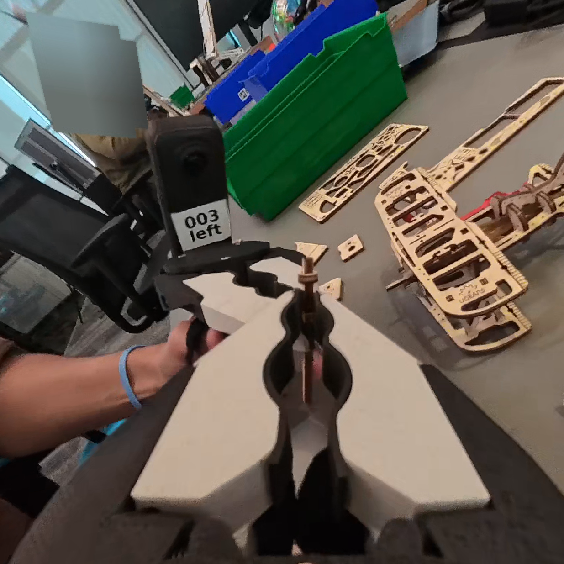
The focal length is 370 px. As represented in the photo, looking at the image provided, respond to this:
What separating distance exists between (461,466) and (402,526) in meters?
0.02

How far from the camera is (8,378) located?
36.8cm

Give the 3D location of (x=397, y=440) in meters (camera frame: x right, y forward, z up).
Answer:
(0.024, 0.069, -0.033)

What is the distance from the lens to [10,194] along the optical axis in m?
1.40

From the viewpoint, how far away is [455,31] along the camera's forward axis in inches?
24.31

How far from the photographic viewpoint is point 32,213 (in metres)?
1.40

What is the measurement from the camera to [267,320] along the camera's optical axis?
0.373ft

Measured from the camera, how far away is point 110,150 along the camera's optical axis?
1.93 m

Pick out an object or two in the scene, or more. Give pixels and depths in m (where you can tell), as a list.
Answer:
- ring [308,277]
- wooden aeroplane model [452,265]: 0.195 m
- rod [307,370]: 0.145 m
- green bin [314,123]: 0.527 m

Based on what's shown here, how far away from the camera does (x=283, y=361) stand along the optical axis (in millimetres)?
100

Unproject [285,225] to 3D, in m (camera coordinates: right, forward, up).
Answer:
(0.010, 0.522, 0.070)

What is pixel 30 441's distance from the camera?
359 mm
